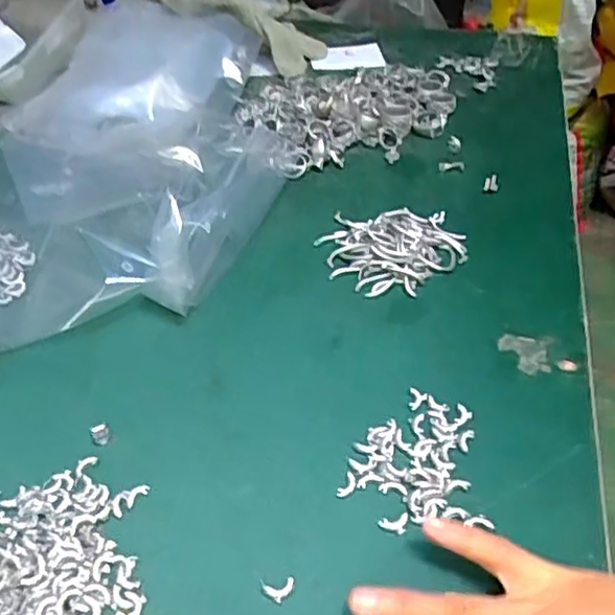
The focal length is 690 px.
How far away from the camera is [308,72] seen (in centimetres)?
69.7

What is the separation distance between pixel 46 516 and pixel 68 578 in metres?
0.04

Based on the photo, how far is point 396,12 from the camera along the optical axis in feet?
5.49

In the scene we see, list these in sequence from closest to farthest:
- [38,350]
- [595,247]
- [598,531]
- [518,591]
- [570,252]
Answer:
[518,591]
[598,531]
[38,350]
[570,252]
[595,247]

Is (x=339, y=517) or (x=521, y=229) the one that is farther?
(x=521, y=229)

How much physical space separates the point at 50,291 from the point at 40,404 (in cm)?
9.3

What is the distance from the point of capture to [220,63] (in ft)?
2.17

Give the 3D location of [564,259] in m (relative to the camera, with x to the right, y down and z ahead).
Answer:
(0.183, -0.034, 0.493)

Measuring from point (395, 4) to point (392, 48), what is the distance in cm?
101.4

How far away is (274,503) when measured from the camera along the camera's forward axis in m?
0.35

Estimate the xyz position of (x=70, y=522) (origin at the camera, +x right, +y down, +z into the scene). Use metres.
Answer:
(-0.115, 0.104, 0.339)

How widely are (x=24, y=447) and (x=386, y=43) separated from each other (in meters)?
0.58

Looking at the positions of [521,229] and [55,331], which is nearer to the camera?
[55,331]

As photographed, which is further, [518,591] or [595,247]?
[595,247]

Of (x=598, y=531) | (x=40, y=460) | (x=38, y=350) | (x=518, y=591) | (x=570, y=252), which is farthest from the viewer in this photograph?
(x=570, y=252)

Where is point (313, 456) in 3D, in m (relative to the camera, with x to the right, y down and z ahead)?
(0.003, 0.079, 0.370)

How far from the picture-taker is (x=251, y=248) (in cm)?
49.8

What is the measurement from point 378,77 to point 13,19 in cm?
39.1

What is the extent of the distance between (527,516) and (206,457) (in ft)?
0.54

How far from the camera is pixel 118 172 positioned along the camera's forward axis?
0.54 metres

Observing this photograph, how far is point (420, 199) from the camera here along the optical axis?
547 mm

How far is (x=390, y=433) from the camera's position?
0.38 metres

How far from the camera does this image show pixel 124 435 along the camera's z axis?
1.244 ft
